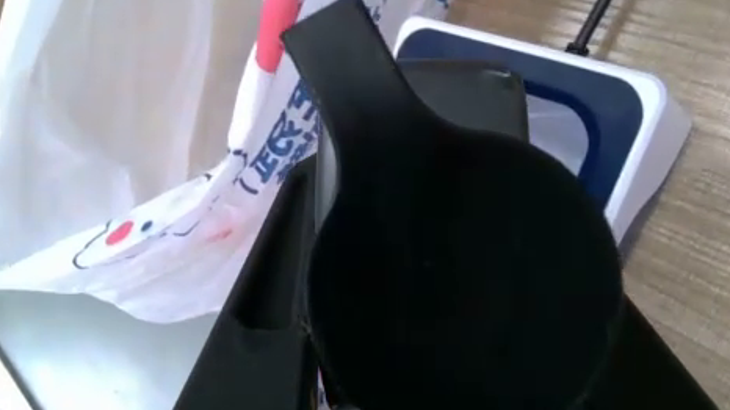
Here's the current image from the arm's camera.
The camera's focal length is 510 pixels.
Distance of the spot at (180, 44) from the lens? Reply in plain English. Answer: Along the camera's viewing axis, the spot at (180, 44) is 28.3 cm out.
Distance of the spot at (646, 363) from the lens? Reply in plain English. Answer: Along the camera's viewing axis, the spot at (646, 363) is 7.8 cm out.
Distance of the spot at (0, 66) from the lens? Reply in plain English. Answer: Along the camera's viewing axis, the spot at (0, 66) is 23.3 cm out.
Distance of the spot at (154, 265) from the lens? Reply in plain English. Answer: Along the camera's viewing axis, the spot at (154, 265) is 24.0 cm out.
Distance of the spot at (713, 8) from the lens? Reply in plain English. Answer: Along the camera's viewing axis, the spot at (713, 8) is 16.9 cm out.
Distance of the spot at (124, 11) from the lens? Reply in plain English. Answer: Along the camera's viewing axis, the spot at (124, 11) is 25.3 cm out.
